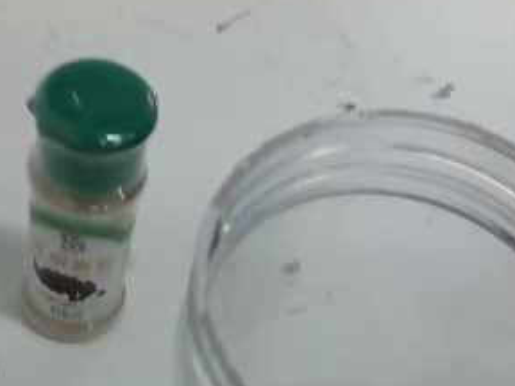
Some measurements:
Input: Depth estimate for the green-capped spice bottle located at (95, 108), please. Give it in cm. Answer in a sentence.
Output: The range from the camera to the green-capped spice bottle located at (95, 108) is 31.8 centimeters.
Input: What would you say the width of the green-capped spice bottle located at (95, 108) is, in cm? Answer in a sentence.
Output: The true width of the green-capped spice bottle located at (95, 108) is 3.3 centimeters.
